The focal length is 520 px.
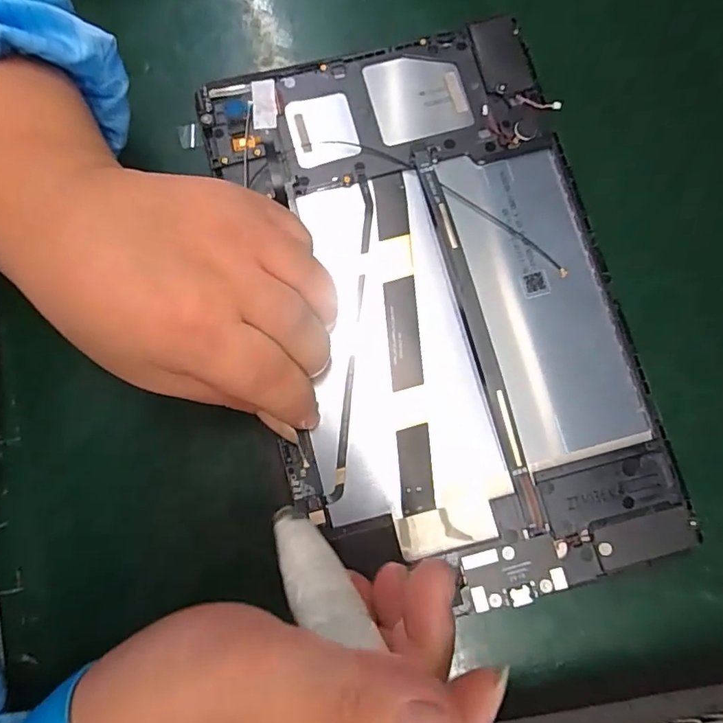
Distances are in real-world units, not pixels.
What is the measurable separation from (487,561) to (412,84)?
0.668ft

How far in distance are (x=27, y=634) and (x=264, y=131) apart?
24.0cm

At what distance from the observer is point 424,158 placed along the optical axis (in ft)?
0.738

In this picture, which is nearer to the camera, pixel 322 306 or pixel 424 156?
pixel 322 306

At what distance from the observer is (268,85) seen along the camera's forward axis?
232 millimetres

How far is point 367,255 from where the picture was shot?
22.1cm

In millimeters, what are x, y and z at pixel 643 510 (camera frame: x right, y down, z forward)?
(108, 57, 201)

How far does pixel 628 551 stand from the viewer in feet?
0.651

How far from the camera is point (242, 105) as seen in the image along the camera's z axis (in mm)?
231

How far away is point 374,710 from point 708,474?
0.631ft

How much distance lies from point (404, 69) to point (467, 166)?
55mm

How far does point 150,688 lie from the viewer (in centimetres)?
12.8

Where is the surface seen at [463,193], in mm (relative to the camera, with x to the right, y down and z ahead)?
(44, -72, 224)

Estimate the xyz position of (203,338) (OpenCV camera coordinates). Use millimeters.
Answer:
(-48, -7, 160)

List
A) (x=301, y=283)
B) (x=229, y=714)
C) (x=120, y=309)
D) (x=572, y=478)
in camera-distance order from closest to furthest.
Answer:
(x=229, y=714) → (x=120, y=309) → (x=301, y=283) → (x=572, y=478)

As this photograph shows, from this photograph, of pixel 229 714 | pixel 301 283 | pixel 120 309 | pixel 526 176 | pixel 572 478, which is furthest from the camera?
pixel 526 176

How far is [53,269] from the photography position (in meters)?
0.164

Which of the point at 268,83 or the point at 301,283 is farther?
the point at 268,83

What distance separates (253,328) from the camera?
0.171 m

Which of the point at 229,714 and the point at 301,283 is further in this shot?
the point at 301,283

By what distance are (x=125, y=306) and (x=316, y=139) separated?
0.118 m

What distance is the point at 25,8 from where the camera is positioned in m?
0.170

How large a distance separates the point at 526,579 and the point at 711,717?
0.091m
